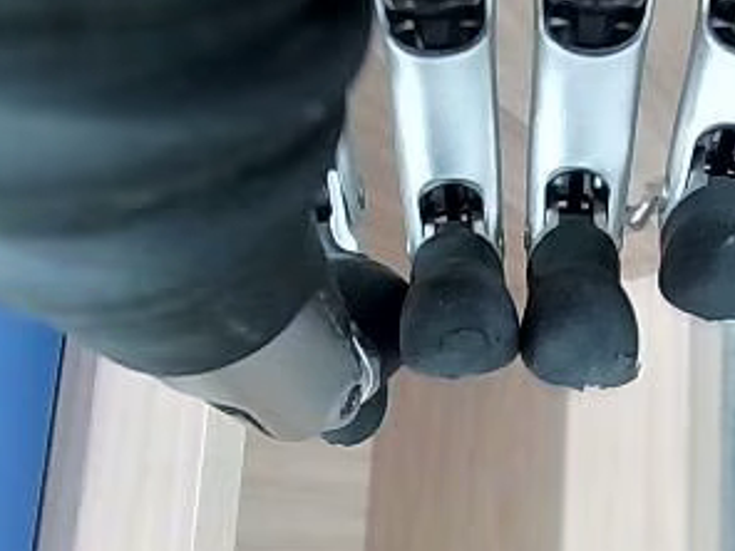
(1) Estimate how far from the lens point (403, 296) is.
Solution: Roughly 118 millimetres from the viewpoint.
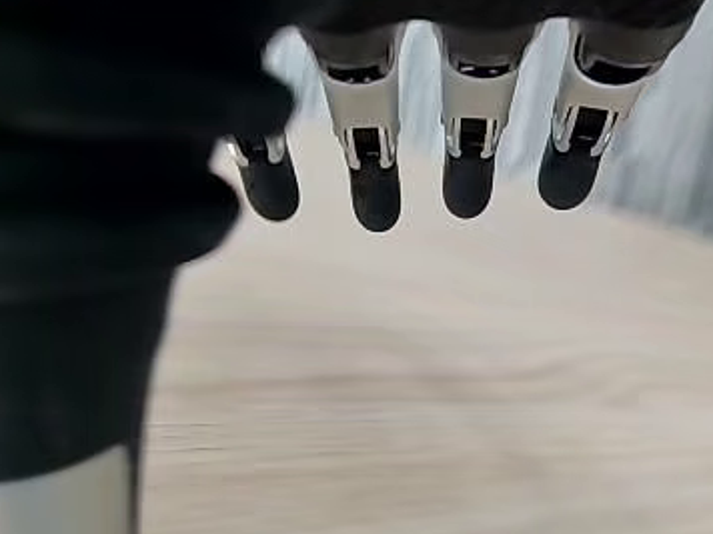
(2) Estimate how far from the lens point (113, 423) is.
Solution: Roughly 61 millimetres from the viewpoint.
